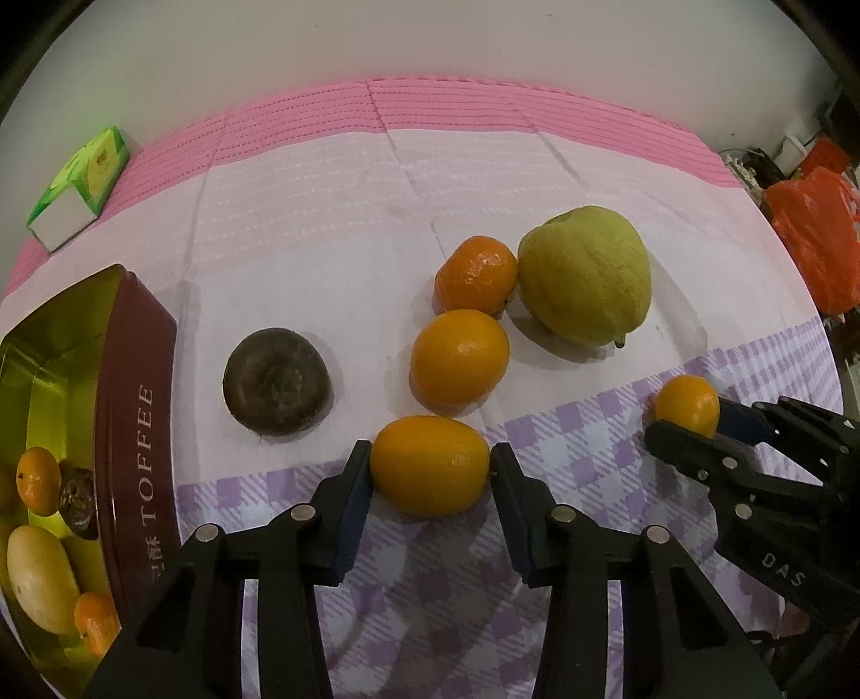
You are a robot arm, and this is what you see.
Would rotating the camera to the right push the large yellow-green fruit near 583,263 further from the centre of view?
=> no
Which is nearer the right edge of the frame, the yellow fruit near 428,462 or the large yellow-green fruit near 583,263?
=> the large yellow-green fruit
If this photo were mirrored left-to-right, would the yellow fruit near 428,462 appear on the right or left of the dark brown fruit near 276,377?
=> left
A caption banner slides in from one edge of the photo. From which edge, top or bottom, must it come to cover the yellow fruit near 428,462 before the large yellow-green fruit near 583,263?
=> bottom
